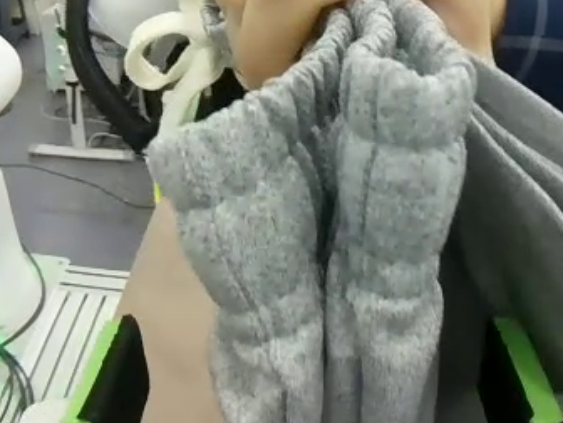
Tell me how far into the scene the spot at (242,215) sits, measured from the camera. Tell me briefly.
The spot at (242,215) sits about 0.103 meters away.
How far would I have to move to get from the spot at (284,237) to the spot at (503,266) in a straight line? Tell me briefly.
Roughly 0.050 meters.
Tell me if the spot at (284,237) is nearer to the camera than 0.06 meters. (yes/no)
No.
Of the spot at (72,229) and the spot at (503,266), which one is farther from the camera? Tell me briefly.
I think the spot at (72,229).
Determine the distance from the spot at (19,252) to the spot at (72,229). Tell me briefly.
1.456 meters
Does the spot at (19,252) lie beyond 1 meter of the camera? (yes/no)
No.
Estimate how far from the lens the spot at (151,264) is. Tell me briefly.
Somewhere near 0.748 meters.
